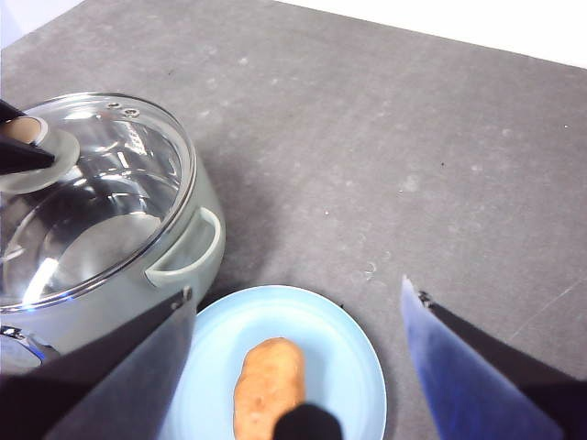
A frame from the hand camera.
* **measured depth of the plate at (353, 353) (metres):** 0.382
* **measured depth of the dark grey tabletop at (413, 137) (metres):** 0.559
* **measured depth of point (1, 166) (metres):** 0.299
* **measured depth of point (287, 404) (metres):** 0.314
